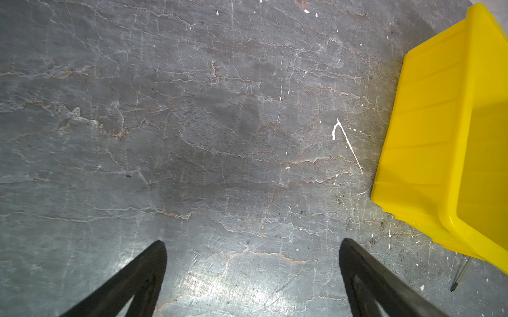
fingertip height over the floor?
~6.8 cm.
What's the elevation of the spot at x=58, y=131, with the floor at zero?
~0.0 cm.
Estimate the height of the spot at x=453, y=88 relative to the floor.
~6.4 cm.
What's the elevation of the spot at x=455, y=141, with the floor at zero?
~7.2 cm.
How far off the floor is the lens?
~16.3 cm.
